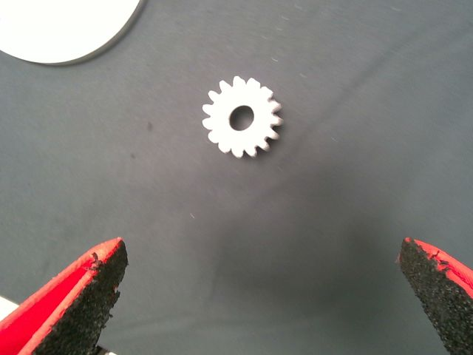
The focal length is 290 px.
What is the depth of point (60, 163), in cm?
19.2
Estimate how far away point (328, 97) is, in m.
0.17
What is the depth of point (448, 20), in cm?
15.4
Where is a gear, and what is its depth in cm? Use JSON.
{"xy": [248, 94], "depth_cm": 14.8}
